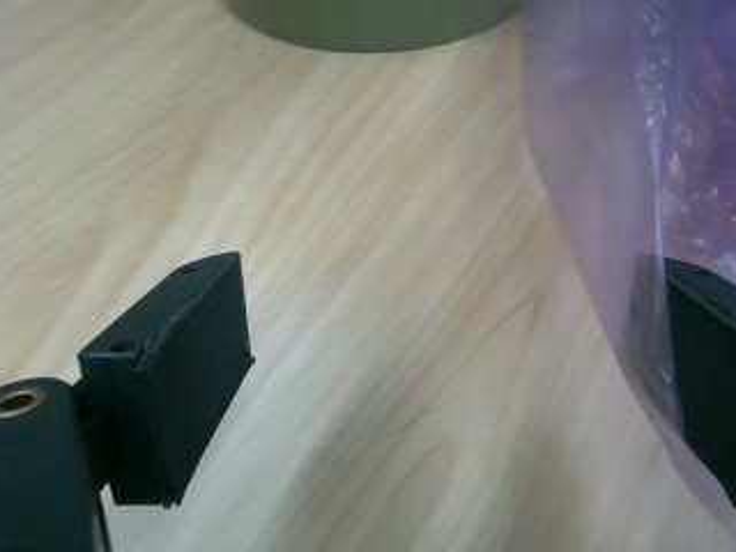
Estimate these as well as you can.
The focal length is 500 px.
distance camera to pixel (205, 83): 20cm
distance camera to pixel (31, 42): 23cm
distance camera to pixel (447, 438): 12cm
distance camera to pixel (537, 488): 11cm
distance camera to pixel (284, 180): 17cm
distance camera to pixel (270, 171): 17cm
